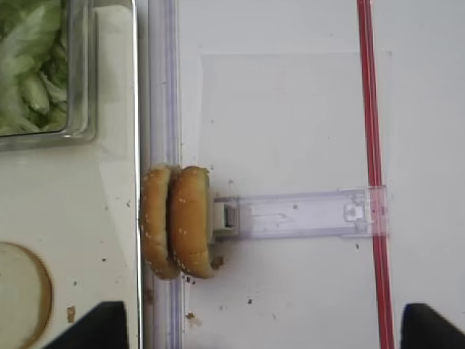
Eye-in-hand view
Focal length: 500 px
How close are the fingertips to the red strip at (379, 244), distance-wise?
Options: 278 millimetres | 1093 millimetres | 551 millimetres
278 millimetres
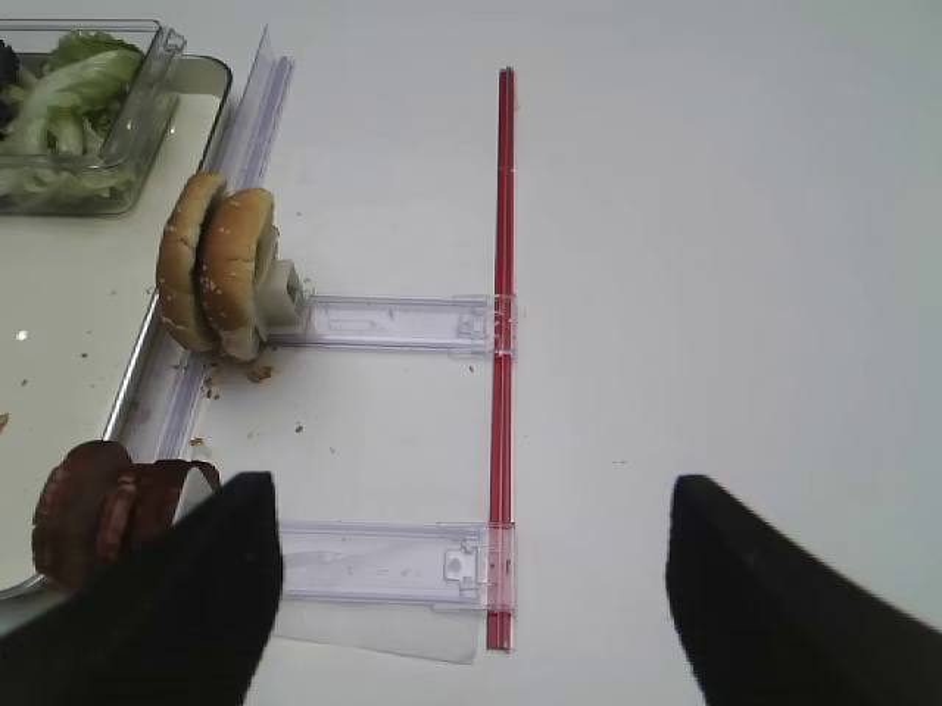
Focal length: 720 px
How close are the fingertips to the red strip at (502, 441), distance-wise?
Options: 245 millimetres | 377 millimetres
245 millimetres
